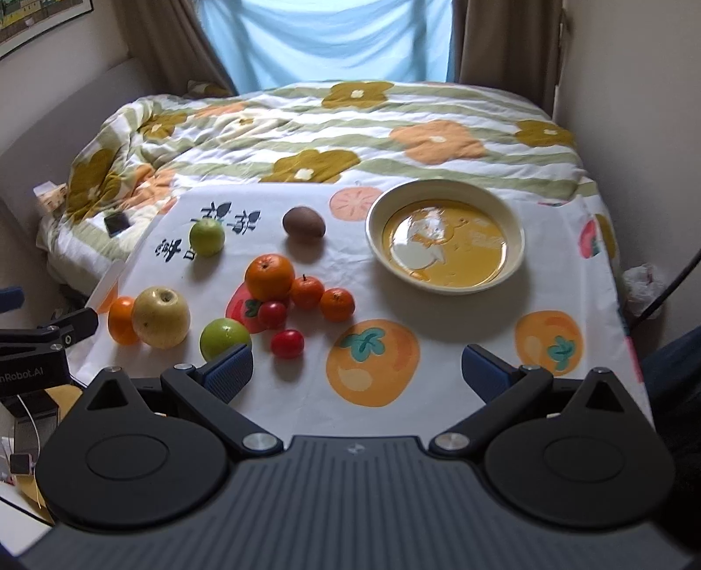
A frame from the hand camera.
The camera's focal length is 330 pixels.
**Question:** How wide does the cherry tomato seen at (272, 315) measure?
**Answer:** 3.3 cm

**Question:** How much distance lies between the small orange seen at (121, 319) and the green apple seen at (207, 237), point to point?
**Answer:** 16.2 cm

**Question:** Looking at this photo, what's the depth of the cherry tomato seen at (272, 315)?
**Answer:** 33.9 cm

